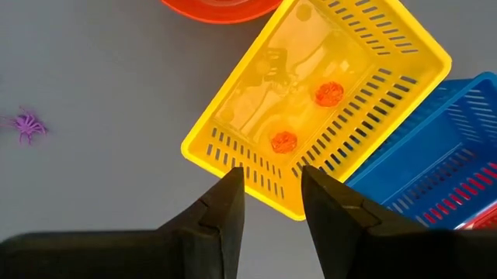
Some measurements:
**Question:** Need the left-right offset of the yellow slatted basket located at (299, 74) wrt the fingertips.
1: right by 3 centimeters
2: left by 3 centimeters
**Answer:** 1

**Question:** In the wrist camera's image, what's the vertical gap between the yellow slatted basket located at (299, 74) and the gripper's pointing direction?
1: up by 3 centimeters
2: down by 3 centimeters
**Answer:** 1

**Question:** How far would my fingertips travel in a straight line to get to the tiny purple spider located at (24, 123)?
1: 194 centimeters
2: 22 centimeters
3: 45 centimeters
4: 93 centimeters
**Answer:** 2

